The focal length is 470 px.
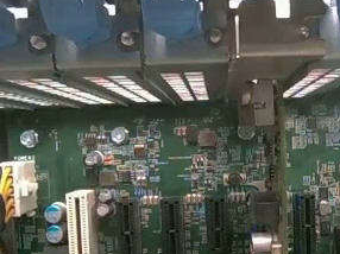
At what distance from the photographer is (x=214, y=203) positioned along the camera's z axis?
20.7 centimetres

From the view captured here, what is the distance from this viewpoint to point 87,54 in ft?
0.373

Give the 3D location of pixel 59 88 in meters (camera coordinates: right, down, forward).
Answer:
(-0.033, -0.011, 0.150)

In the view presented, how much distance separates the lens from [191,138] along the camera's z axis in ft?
0.718

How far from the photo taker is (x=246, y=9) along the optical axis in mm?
110

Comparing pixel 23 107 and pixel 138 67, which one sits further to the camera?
pixel 23 107

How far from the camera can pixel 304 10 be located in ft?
0.354

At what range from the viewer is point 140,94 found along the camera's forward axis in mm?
175

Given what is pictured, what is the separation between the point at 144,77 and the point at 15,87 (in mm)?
40

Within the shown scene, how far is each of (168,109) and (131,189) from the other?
0.134 feet

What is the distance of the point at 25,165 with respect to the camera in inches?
8.50

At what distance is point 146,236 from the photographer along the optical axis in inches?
8.66

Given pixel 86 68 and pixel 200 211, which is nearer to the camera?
pixel 86 68

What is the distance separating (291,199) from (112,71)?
4.89 inches

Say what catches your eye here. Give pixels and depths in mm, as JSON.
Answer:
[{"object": "blue clips", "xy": [174, 10], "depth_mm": 98}, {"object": "green motherboard", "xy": [165, 177], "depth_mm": 220}]

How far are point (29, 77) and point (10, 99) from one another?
0.058 meters

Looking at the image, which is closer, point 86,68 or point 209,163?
point 86,68

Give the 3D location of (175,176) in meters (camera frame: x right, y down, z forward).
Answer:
(0.003, 0.023, 0.220)
